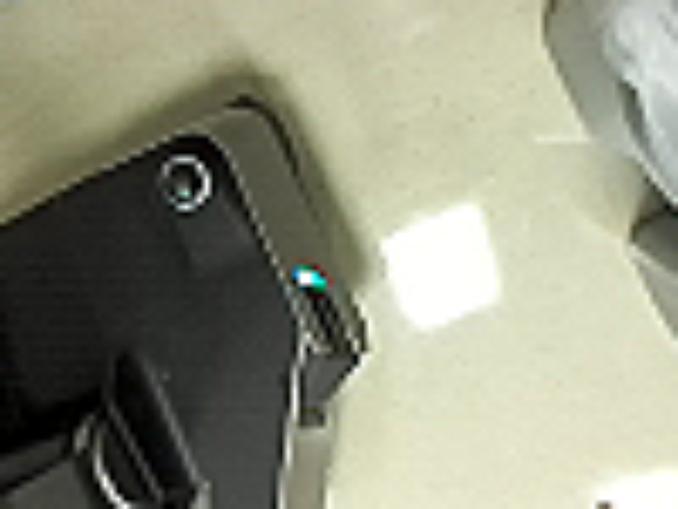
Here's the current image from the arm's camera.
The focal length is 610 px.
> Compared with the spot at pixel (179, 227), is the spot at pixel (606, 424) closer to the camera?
no
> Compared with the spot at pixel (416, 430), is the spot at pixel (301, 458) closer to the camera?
yes
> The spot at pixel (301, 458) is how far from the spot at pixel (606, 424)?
18.5 inches
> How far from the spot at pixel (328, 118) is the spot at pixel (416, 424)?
18.8 inches
